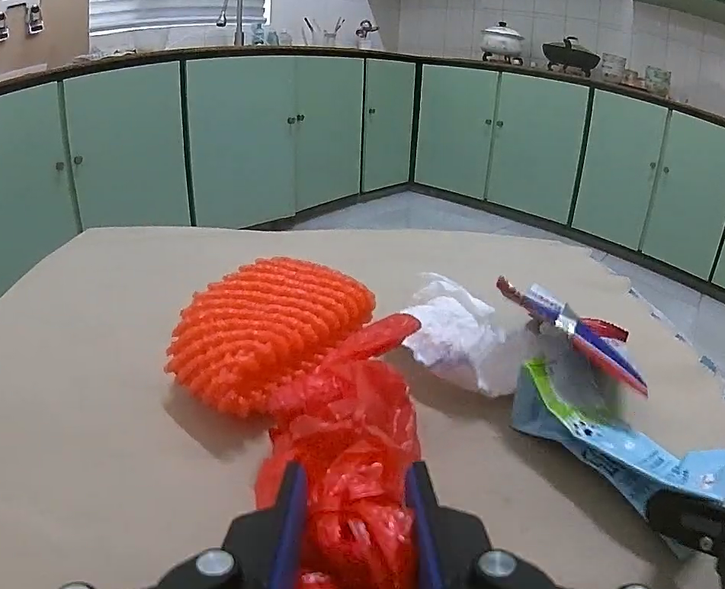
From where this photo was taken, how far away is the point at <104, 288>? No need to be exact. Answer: about 36 centimetres
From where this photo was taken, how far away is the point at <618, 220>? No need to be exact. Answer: about 192 centimetres
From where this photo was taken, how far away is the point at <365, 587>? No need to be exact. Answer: about 9 centimetres
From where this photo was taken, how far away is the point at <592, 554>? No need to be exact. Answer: about 15 centimetres
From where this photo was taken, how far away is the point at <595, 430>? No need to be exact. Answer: about 18 centimetres
